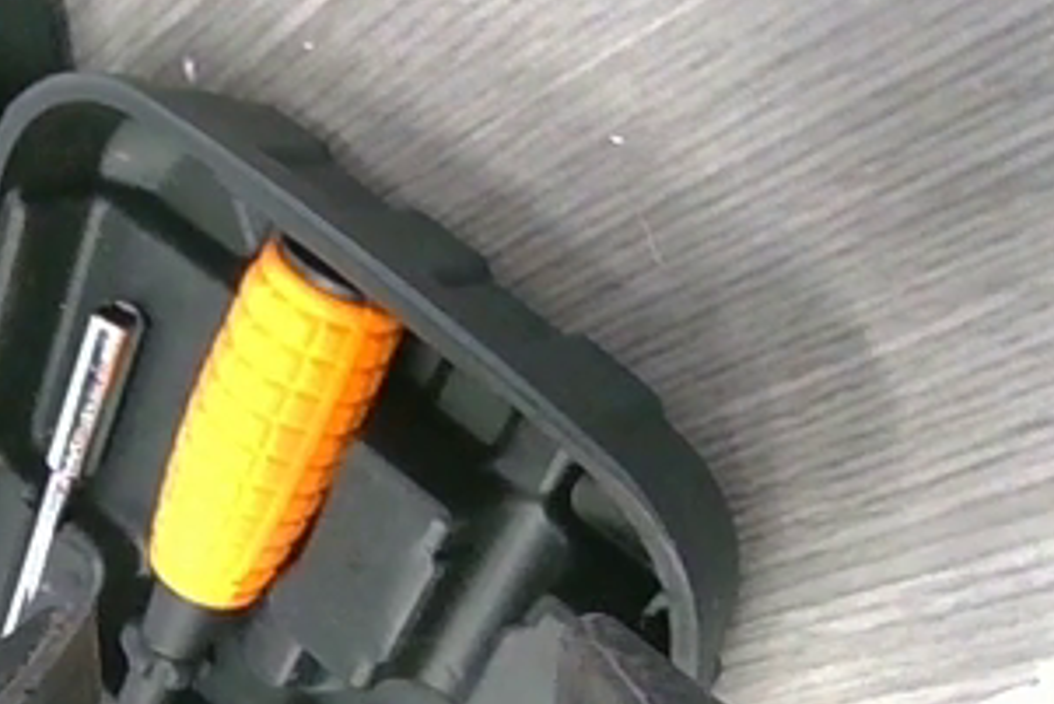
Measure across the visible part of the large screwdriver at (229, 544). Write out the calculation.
Physical size ≈ 2.3 cm
Edge pixels: (156, 512), (281, 568)
Size in the image = √((281 − 156)² + (568 − 512)²) = 137 px
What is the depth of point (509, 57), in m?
0.20
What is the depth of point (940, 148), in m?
0.17
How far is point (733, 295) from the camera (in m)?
0.19
